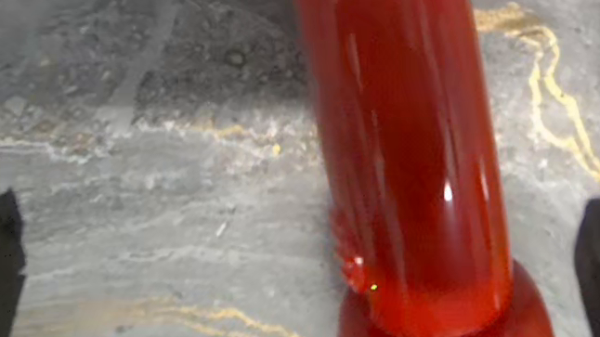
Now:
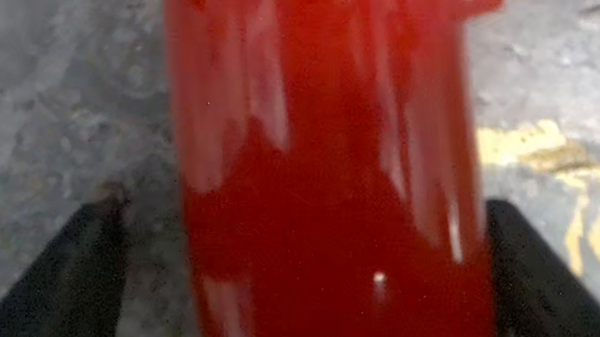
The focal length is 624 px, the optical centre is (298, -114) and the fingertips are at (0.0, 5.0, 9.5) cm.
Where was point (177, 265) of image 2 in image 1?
[279, 102]
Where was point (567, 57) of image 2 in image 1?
out of view
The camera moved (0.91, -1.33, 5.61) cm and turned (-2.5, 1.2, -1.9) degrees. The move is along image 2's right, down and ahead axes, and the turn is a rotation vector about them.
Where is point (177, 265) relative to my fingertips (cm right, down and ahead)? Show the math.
In image 1: (279, 102)
Lens distortion: small
Corrected for the turn = (279, 102) rotated by (2.5, -1.2, 1.9) degrees = (260, 71)
Shift in y = 71 − 265 = -194 px
Pixels from centre = 71 − (-114) = 185 px
Depth = (focal length × move down − pixels from centre × move ahead) / shift = (624 × (-1.33) − 185 × 5.61) / (-194) = (-829.92 − 1037.85) / (-194) = -1867.77 / (-194) = 9.6 cm
Right of the camera ≈ -1.9 cm
Down from the camera ≈ 5.5 cm
Offset = (right, down, depth) − fingertips = (-1.9, 5.5, 9.6) − (0.0, 5.0, 9.5) = (-1.9, 0.5, 0.1) cm
Between the fingers? yes
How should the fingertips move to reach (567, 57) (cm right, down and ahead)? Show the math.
In image 1: out of view, so can't triangulate
Estimated depth ≈ 9.8 cm
Right of the camera ≈ 4.2 cm
Down from the camera ≈ 2.5 cm
Offset = (right, down, depth) − fingertips = (4.2, 2.5, 9.8) − (0.0, 5.0, 9.5) = (4.2, -2.5, 0.3) cm
Between the fingers? no
